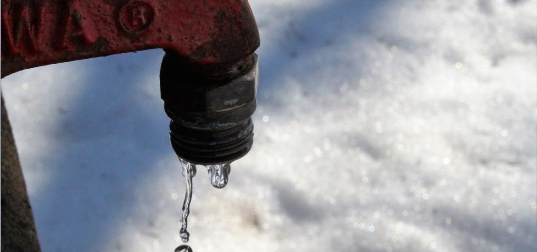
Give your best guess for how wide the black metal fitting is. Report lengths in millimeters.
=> 32 mm
